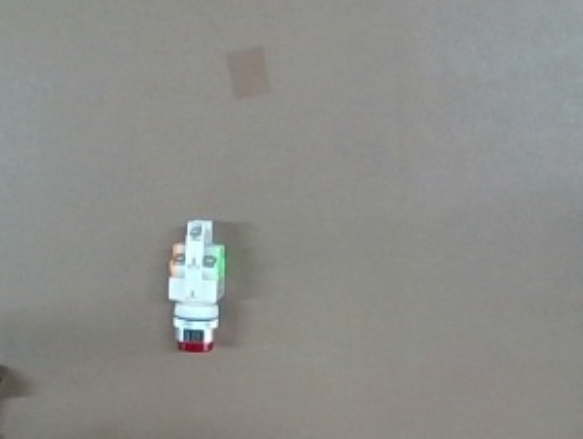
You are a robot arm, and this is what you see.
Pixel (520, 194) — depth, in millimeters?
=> About 516 mm
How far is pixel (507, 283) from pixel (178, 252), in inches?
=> About 8.4 in
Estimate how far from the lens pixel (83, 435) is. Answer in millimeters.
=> About 536 mm
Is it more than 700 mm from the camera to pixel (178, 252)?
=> No
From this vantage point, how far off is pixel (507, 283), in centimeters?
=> About 51.9 cm
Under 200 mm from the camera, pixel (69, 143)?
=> No
